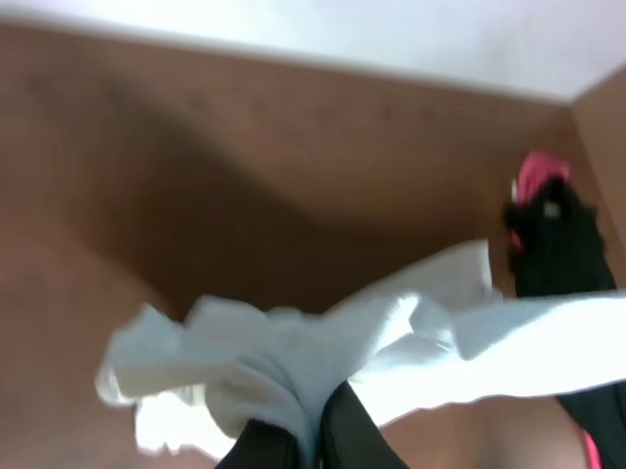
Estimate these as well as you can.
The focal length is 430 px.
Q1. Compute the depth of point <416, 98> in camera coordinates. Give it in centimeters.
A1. 79.7 centimetres

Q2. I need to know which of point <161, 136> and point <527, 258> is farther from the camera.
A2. point <527, 258>

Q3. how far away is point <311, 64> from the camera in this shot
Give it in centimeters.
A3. 72.0 centimetres

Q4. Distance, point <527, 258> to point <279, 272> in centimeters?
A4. 45.5 centimetres

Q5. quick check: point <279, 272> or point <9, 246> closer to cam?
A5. point <9, 246>

